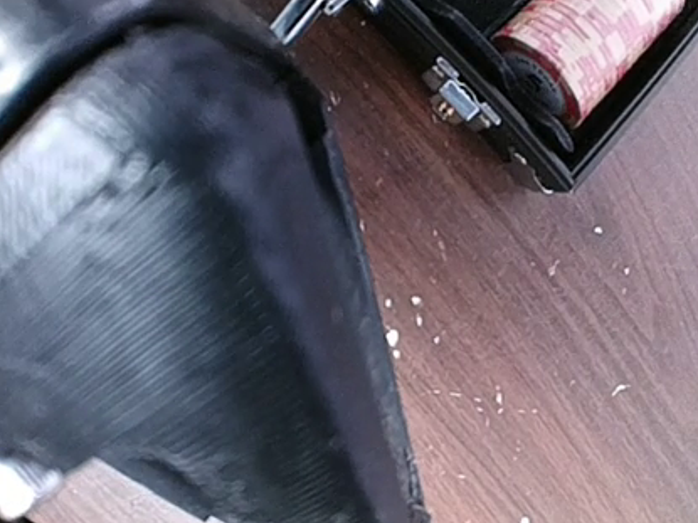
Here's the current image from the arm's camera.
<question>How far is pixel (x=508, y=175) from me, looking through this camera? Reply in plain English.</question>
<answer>Estimated at 20.1 cm.</answer>
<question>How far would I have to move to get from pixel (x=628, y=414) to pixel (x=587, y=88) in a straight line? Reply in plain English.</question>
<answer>Close to 13.9 cm.</answer>
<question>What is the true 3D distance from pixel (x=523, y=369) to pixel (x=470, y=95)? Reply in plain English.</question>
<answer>roughly 10.5 cm</answer>
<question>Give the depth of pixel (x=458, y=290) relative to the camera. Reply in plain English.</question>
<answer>The depth is 20.2 cm.</answer>
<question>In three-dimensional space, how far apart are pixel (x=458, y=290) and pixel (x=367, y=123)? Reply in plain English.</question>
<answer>Looks like 6.7 cm.</answer>
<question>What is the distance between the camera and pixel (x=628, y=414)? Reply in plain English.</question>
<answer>Depth: 21.8 cm.</answer>
